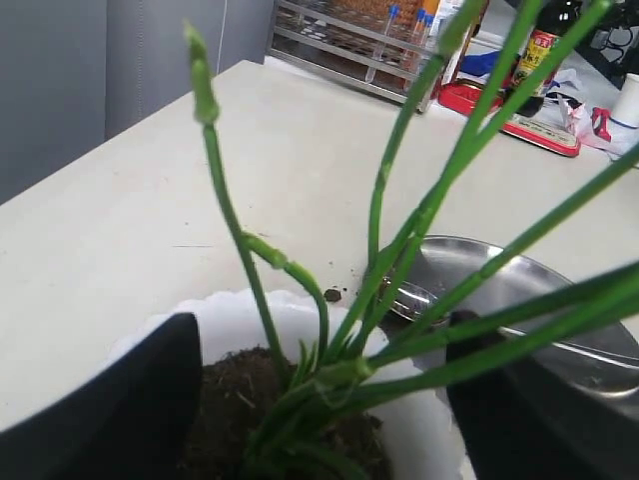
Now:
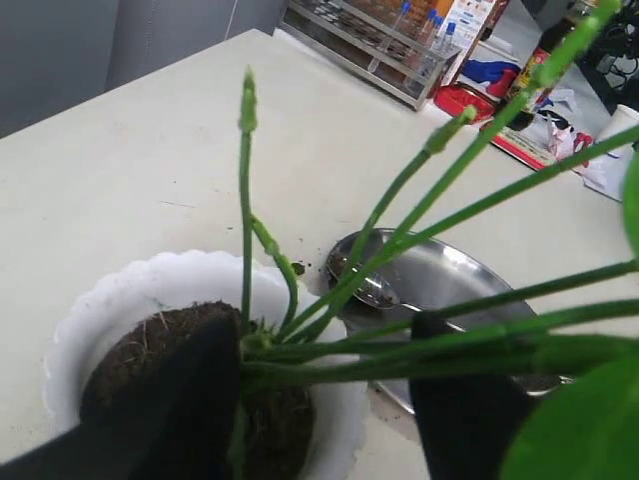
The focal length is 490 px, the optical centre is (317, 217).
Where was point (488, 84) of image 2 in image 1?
[489, 76]
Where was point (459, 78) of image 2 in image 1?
[459, 75]
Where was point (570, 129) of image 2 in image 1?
[584, 106]
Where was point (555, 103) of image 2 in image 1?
[561, 84]
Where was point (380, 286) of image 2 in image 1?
[428, 301]
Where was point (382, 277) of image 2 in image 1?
[428, 291]
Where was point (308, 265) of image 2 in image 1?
[343, 290]
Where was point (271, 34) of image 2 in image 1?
[262, 63]
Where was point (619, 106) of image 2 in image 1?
[628, 75]
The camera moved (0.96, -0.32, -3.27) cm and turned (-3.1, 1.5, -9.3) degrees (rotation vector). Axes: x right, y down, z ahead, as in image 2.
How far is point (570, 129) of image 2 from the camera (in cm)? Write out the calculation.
Same point in image 1: (584, 106)
Lens distortion: small
With the camera's turn undone = (584, 106) rotated by (3.1, -1.5, 9.3) degrees = (587, 123)
Parallax in x = 587 − 570 = 17 px
Pixels from centre = 587 − 317 = 270 px
Depth = (focal length × move right − pixels from centre × move ahead) ÷ parallax = (490 × 0.96 − 270 × (-3.27)) ÷ 17 = (470.4 − (-882.9)) ÷ 17 = 1353.3 ÷ 17 = 79.6 cm
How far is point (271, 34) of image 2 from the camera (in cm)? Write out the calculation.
Same point in image 1: (262, 63)
Lens distortion: small
With the camera's turn undone = (262, 63) rotated by (3.1, -1.5, 9.3) degrees = (276, 25)
Parallax in y = 25 − 34 = -9 px, too small to triangulate
Estimated depth ≈ 82.2 cm
